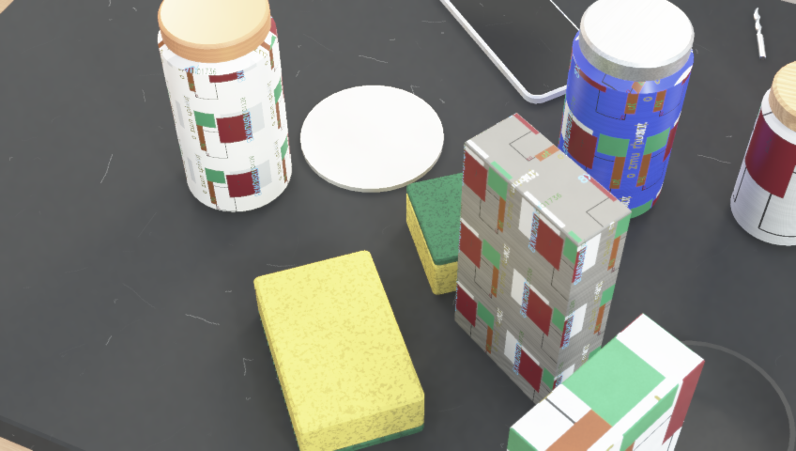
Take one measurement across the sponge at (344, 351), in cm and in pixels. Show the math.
Physical size ≈ 7.6 cm
Endpoints: (277, 372), (401, 335)
Apparent size = √((401 − 277)² + (372 − 335)²) = 129 px
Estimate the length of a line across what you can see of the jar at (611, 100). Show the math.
Physical size ≈ 7.2 cm
Endpoints: (566, 89), (679, 117)
Apparent size = √((679 − 566)² + (117 − 89)²) = 116 px
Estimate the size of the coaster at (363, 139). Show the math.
Physical size ≈ 10.2 cm
Endpoints: (300, 139), (442, 139)
Apparent size = 442 − 300 = 142 px
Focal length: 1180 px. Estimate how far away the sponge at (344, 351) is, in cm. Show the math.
Depth = focal length × physical size ÷ apparent size = 1180 × 7.6 ÷ 129 = 69.5 cm
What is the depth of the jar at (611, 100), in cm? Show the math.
Depth = focal length × physical size ÷ apparent size = 1180 × 7.2 ÷ 116 = 73.2 cm
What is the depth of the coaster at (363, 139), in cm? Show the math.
Depth = focal length × physical size ÷ apparent size = 1180 × 10.2 ÷ 142 = 84.8 cm
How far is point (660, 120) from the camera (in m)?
0.73
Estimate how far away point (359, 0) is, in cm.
95.0
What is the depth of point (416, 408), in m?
0.68
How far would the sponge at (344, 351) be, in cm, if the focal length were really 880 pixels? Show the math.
Depth = focal length × physical size ÷ apparent size = 880 × 7.6 ÷ 129 = 51.8 cm
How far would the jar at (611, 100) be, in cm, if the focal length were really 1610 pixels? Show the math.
Depth = focal length × physical size ÷ apparent size = 1610 × 7.2 ÷ 116 = 99.9 cm
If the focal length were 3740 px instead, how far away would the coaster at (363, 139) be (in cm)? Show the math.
Depth = focal length × physical size ÷ apparent size = 3740 × 10.2 ÷ 142 = 268.6 cm
